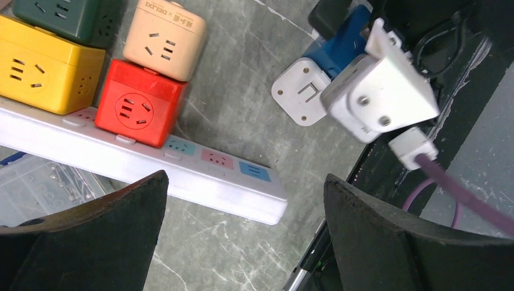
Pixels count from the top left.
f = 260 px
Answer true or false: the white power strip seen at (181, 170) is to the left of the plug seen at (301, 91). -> true
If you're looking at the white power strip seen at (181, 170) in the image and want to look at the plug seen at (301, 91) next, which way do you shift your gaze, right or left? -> right
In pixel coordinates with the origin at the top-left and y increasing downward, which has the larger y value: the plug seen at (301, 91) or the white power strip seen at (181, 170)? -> the white power strip
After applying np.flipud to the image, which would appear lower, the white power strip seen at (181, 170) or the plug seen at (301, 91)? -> the plug
